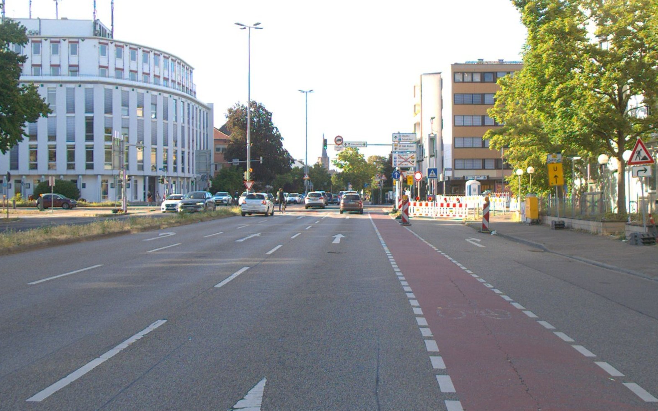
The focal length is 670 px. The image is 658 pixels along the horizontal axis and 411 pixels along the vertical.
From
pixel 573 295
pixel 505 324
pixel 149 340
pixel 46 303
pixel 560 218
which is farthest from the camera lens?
pixel 560 218

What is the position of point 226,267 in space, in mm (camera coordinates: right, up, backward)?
(-2094, -1204, -13878)

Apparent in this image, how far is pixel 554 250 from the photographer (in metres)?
19.5

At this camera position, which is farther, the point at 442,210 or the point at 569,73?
the point at 442,210

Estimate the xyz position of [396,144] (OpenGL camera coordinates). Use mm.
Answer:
(5464, 4690, -54254)

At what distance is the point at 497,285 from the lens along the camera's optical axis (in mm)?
11398

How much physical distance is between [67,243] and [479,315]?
46.9 ft

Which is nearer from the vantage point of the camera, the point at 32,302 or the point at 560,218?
the point at 32,302

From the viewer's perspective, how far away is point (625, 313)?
29.0 feet

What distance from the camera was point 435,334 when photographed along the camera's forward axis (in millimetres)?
7338

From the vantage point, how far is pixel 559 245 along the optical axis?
2029 cm

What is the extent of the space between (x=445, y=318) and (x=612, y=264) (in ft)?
27.0

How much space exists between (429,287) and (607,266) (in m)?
6.18

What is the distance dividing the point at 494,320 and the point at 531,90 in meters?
18.6

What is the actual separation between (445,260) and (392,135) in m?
38.8

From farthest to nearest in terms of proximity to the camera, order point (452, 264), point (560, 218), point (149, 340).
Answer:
point (560, 218), point (452, 264), point (149, 340)

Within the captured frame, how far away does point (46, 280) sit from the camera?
11847 mm

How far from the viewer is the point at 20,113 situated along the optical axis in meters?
40.1

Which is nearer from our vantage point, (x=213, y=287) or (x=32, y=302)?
(x=32, y=302)

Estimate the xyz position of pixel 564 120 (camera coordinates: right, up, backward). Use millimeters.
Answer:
(8699, 2993, -24472)

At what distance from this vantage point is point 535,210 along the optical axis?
1237 inches

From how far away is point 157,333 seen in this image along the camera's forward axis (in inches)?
290

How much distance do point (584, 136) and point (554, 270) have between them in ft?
39.2
